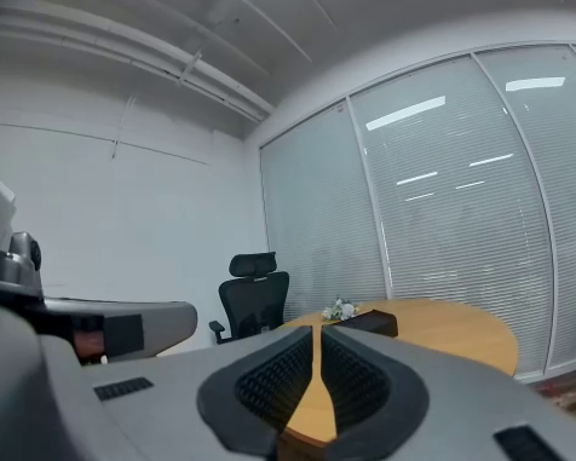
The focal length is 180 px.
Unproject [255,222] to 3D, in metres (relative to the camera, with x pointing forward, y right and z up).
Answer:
(1.815, -0.317, 0.084)

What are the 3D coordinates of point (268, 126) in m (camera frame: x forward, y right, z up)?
(1.817, -0.232, 1.096)

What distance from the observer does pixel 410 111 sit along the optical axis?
94.0 cm

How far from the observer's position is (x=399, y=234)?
0.99m

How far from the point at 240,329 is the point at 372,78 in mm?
2078

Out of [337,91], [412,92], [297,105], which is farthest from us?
[297,105]

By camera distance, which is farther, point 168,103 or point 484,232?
point 168,103

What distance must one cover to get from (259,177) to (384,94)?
1.32 metres

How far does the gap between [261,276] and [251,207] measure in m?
0.93

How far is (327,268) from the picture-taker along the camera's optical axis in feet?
4.32

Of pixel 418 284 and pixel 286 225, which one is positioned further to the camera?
pixel 286 225

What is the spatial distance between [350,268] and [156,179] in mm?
1613

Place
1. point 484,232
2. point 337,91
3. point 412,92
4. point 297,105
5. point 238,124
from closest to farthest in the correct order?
1. point 484,232
2. point 412,92
3. point 337,91
4. point 297,105
5. point 238,124

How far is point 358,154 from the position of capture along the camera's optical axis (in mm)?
1193

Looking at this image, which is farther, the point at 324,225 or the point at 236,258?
the point at 324,225

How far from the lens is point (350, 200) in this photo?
122.4 cm

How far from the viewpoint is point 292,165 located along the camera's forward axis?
1585mm

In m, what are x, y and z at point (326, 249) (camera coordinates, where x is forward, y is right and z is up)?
(1.330, 0.282, -0.144)

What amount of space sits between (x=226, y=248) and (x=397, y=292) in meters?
1.39

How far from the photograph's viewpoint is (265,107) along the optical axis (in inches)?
68.23

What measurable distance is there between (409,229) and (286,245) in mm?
986

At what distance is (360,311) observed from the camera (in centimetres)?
74.7

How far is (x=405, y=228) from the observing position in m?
0.96
